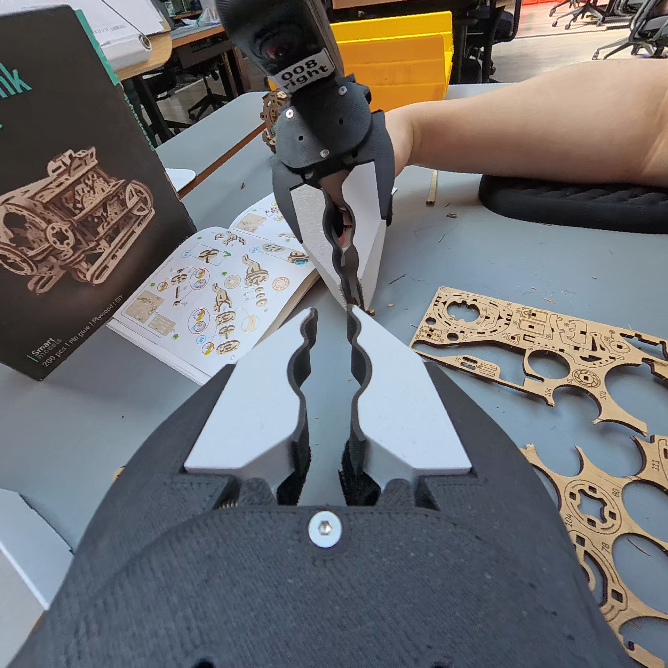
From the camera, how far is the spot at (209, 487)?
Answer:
2.4 in.
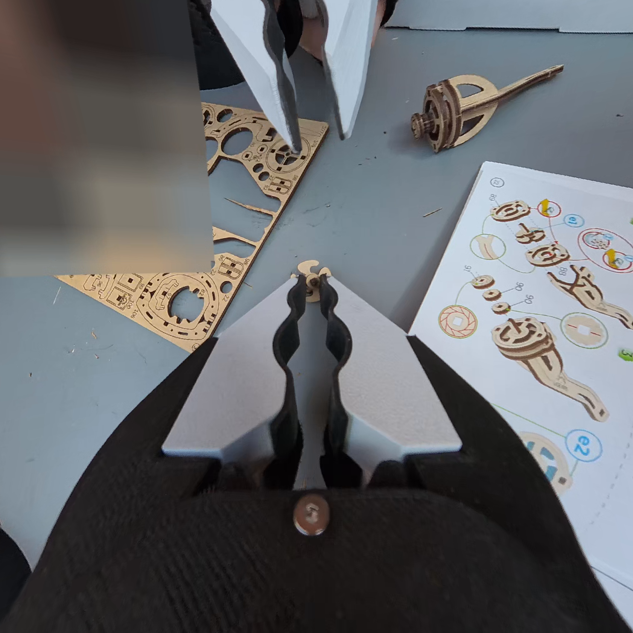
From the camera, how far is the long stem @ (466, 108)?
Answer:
5.9 in.
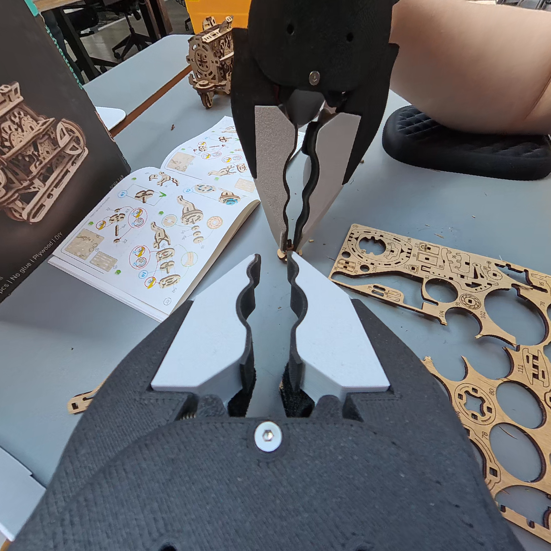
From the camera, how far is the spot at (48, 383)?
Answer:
6.2 in.
